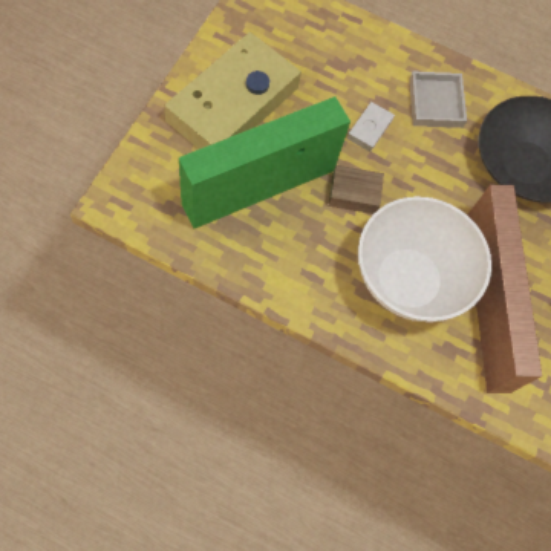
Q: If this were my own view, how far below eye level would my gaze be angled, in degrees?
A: 68
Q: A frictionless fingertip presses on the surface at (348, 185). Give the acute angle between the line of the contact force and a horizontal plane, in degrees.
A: 90
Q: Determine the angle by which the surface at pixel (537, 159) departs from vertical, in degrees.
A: 90
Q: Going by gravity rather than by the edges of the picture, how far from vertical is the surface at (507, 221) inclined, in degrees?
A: 90
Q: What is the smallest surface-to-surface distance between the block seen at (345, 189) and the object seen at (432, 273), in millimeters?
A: 36
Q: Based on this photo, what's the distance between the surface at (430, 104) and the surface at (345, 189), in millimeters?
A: 205
